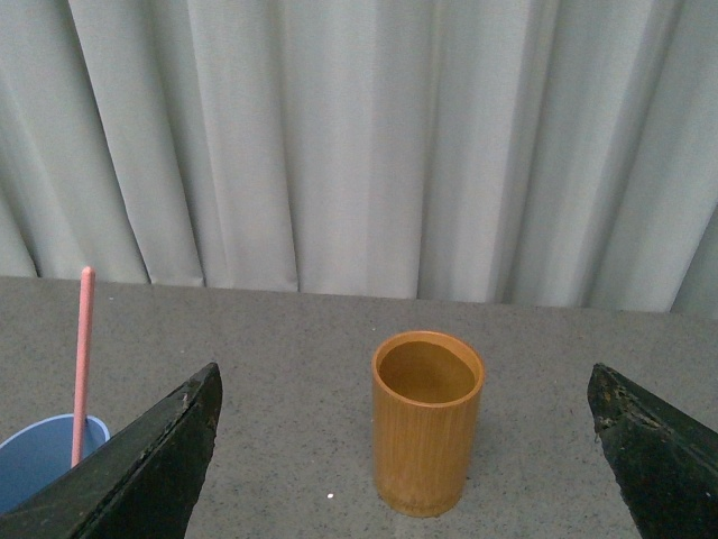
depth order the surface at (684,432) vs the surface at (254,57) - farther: The surface at (254,57).
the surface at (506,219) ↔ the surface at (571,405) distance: 24.0 cm.
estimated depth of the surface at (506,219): 57.9 cm.
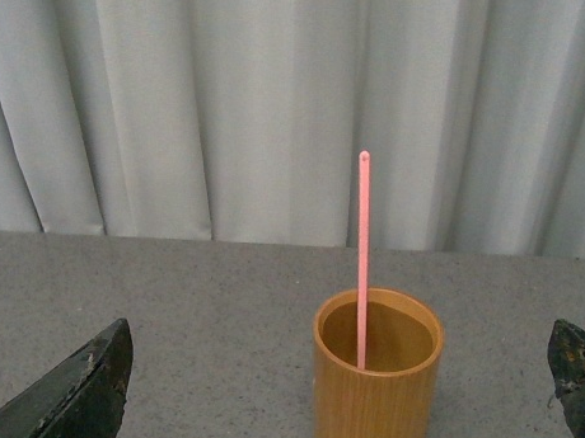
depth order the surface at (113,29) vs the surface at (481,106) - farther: The surface at (481,106).
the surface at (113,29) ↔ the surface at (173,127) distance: 11.7 cm.
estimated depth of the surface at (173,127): 56.8 cm.
